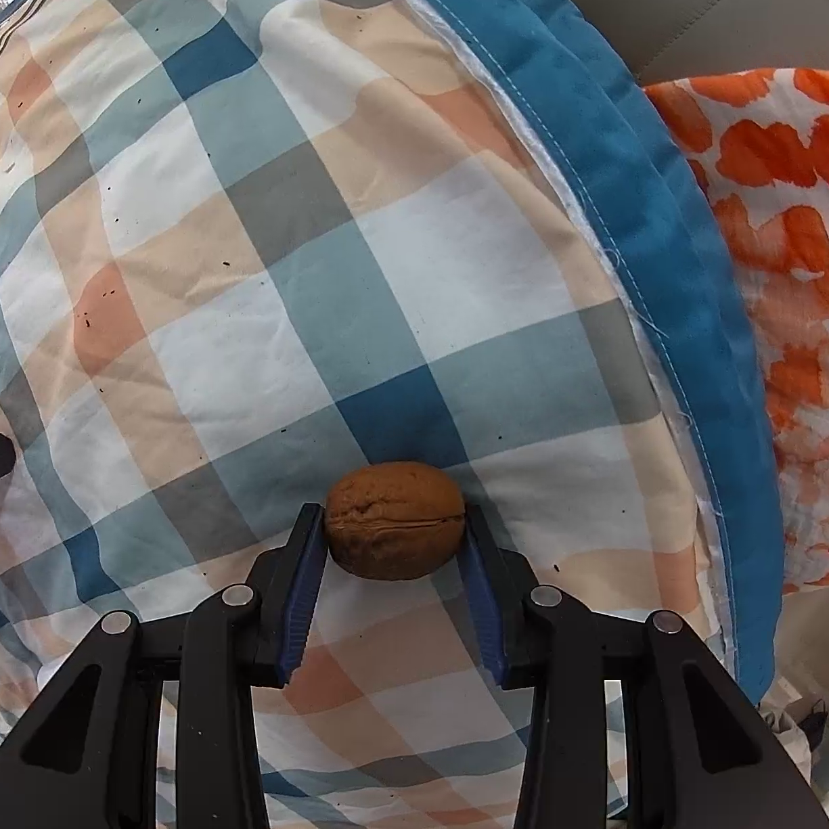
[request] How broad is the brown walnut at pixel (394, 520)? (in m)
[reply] Measured across, the brown walnut at pixel (394, 520) comes to 0.037 metres.
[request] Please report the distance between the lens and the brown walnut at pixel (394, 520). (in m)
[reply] From the viewpoint of this photo, the brown walnut at pixel (394, 520) is 0.102 metres away.
